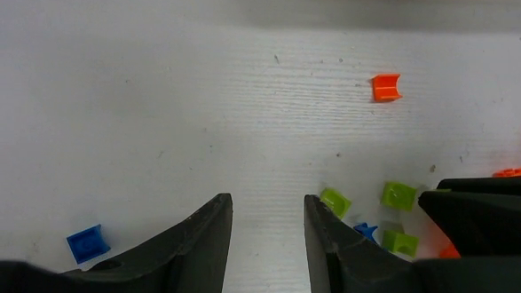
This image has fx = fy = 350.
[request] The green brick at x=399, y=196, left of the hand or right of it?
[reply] Right
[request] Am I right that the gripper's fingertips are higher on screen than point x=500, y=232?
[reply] Yes
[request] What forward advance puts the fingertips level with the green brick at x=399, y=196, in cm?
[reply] Around 4.5 centimeters
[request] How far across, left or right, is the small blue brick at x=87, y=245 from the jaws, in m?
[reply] Left 0.102 meters
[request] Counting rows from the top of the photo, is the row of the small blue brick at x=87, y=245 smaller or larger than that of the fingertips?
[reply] Larger
